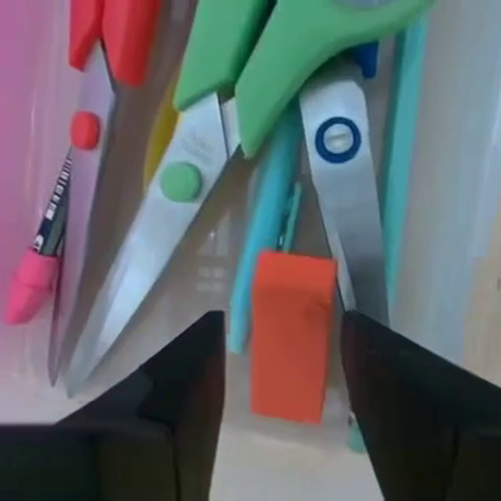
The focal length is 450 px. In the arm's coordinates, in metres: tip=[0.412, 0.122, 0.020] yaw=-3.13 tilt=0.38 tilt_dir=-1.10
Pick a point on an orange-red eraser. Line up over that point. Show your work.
Orange-red eraser: pixel (292, 334)
Where the gripper would land: (287, 329)
Offset right in the picture: about 0.001 m
Offset up in the picture: about -0.002 m
Picture right, in the arm's axes = (cos(yaw), sin(yaw)) = (cos(-3.13), sin(-3.13)) = (-1.000, -0.012)
Picture up, in the arm's axes = (-sin(yaw), cos(yaw)) = (0.012, -1.000)
Move = offset right * picture right + offset up * picture up = 0.001 * (-1.000, -0.012) + (-0.002) * (0.012, -1.000) = (-0.001, 0.002) m
Goal = tip + move = (0.412, 0.122) + (-0.001, 0.002) = (0.411, 0.124) m
Length of the move = sqrt((-0.001)^2 + 0.002^2) = 0.002 m
Lined up before moving (within 0.02 m)? 0.002 < 0.02, so yes
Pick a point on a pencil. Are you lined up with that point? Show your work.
Pencil: pixel (45, 237)
Where the gripper would land: (287, 329)
Offset right in the picture: about -0.071 m
Offset up in the picture: about 0.024 m
Picture right, in the arm's axes = (cos(yaw), sin(yaw)) = (cos(-3.13), sin(-3.13)) = (-1.000, -0.012)
Picture up, in the arm's axes = (-sin(yaw), cos(yaw)) = (0.012, -1.000)
Move = offset right * picture right + offset up * picture up = -0.071 * (-1.000, -0.012) + 0.024 * (0.012, -1.000) = (0.071, -0.023) m
Goal = tip + move = (0.412, 0.122) + (0.071, -0.023) = (0.483, 0.099) m
Length of the move = sqrt(0.071^2 + (-0.023)^2) = 0.075 m
Lined up (within 0.02 m)? 0.075 >= 0.02, so no
